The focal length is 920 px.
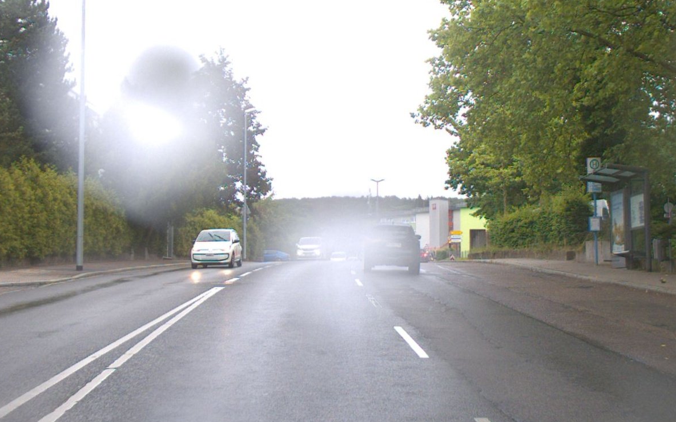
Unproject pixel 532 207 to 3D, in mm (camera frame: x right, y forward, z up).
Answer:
(9588, 45797, 139)

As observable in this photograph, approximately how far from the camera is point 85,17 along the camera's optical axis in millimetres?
28863

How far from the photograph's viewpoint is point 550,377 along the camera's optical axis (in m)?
8.78

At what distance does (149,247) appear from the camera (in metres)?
48.0

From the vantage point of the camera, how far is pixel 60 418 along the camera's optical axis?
22.0 ft

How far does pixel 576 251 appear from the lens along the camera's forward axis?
37.5 meters

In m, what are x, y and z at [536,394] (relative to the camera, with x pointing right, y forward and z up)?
(1.71, 8.01, -1.51)

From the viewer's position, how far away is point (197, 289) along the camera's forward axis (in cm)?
1933

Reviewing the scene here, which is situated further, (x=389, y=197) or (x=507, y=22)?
(x=389, y=197)

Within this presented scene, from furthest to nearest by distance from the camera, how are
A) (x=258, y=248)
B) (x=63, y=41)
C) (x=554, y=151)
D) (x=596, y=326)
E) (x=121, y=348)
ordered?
(x=258, y=248) > (x=554, y=151) > (x=63, y=41) > (x=596, y=326) > (x=121, y=348)

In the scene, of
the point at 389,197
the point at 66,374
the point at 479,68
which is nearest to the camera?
the point at 66,374

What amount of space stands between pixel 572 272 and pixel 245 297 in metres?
13.8

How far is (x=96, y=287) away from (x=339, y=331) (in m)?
9.36

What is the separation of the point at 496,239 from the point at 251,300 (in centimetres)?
3758

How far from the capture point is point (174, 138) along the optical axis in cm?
4542

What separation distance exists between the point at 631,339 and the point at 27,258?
22.9 meters

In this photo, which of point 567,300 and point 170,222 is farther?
point 170,222

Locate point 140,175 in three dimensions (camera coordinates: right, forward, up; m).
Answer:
(-9.24, 42.89, 1.60)

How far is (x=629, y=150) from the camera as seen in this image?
2972 cm

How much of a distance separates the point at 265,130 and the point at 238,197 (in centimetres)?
552

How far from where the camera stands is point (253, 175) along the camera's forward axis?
7226cm

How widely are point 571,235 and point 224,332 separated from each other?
29.4 m
